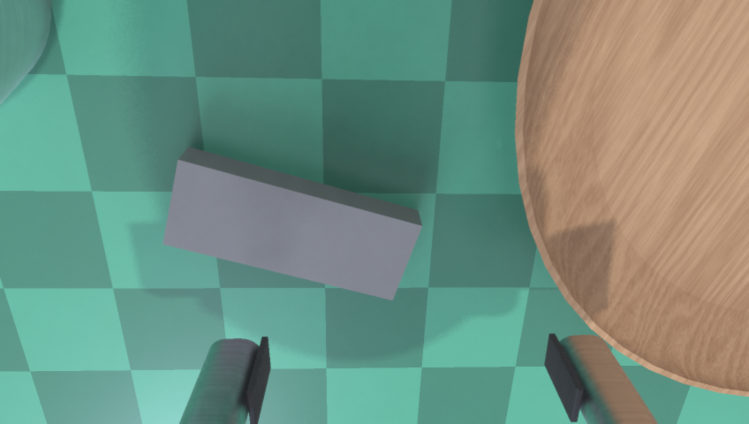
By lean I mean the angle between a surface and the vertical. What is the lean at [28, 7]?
13 deg
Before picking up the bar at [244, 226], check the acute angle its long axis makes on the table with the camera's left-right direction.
18 deg
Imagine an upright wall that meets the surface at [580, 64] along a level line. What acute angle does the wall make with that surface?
73 deg
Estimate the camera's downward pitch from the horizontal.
64 deg
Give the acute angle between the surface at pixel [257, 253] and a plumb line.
90 deg
